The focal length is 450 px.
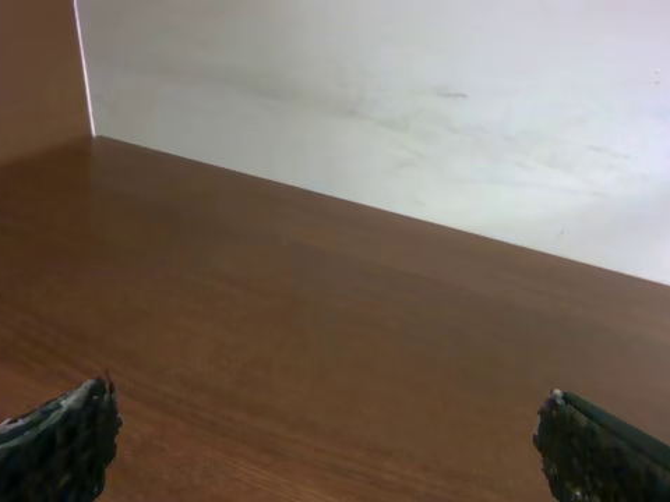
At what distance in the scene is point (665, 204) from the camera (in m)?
0.53

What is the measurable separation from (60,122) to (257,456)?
1.954 ft

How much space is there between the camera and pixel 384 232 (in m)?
0.57

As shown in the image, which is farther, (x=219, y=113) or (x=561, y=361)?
(x=219, y=113)

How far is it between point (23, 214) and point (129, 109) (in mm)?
265

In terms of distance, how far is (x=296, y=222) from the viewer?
22.04 inches

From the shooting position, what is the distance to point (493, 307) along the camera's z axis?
464 millimetres

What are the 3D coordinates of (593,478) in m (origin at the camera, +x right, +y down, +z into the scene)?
(0.047, 0.042, 0.081)

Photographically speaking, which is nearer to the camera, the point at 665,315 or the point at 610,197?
the point at 665,315

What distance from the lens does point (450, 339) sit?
0.41 metres

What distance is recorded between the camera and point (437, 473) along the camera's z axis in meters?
0.29

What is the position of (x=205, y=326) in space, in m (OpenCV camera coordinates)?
(-0.106, 0.062, 0.372)

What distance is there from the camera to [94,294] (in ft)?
1.26

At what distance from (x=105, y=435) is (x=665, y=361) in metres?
0.50

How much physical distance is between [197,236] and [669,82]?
1.745 ft

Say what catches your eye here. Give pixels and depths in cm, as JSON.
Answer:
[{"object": "white wall", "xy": [450, 113], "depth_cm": 55.4}]

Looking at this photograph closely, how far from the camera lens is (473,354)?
1.296 feet

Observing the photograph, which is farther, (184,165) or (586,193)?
(184,165)
